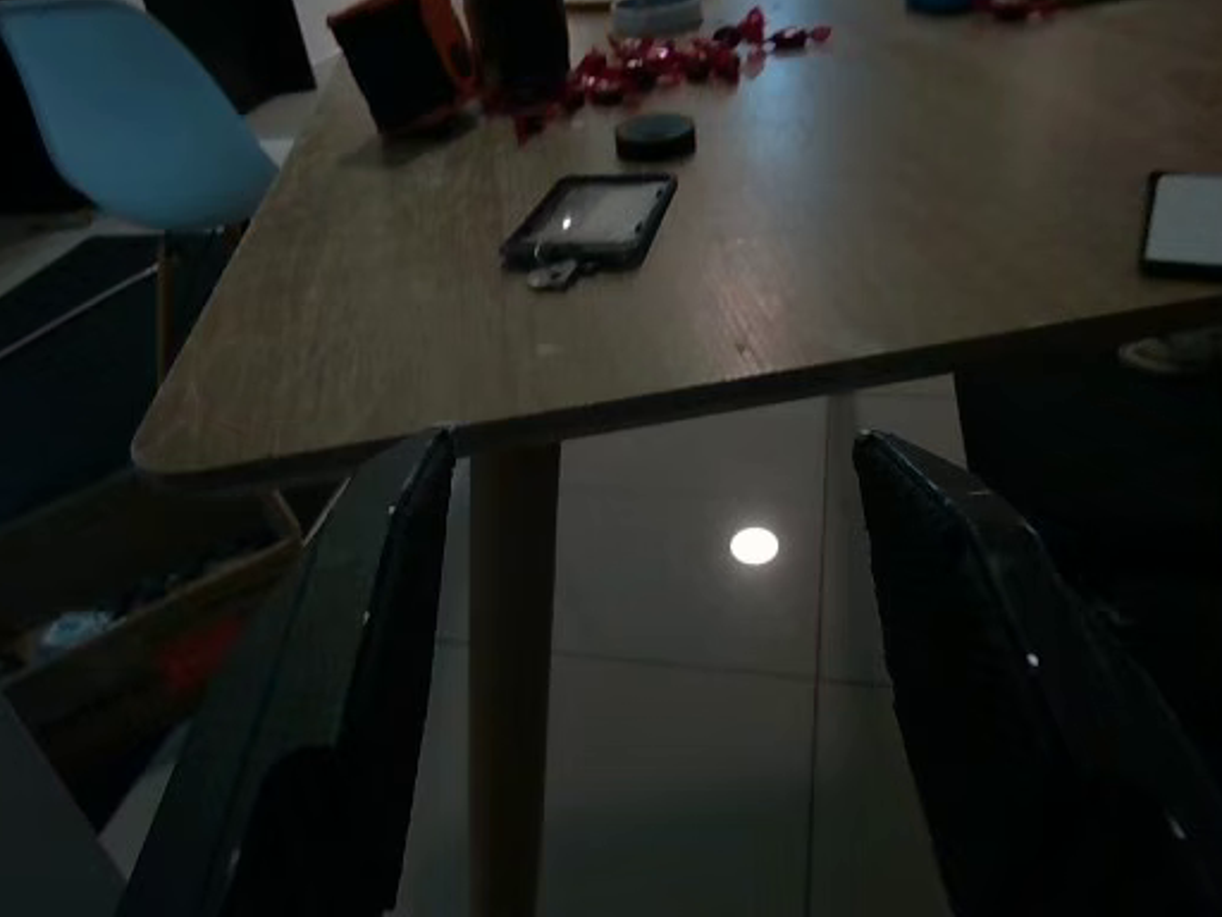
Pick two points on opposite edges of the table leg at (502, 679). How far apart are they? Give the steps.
Real size ≈ 4.7 cm
Edge pixels: (471, 678), (547, 681)
Apparent size = sqrt((547 - 471)^2 + (681 - 678)^2) = 76 px
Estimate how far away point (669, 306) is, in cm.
39.7
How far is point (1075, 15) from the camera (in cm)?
68.2
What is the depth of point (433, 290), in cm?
44.4
